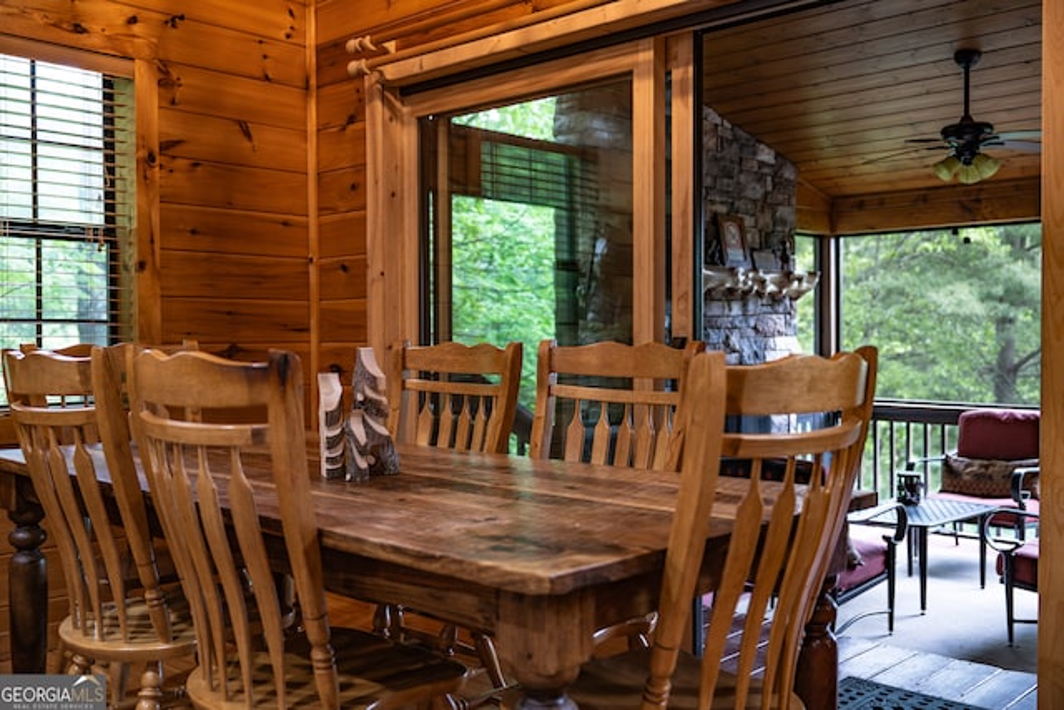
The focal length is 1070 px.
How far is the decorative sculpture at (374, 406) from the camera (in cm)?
231.4
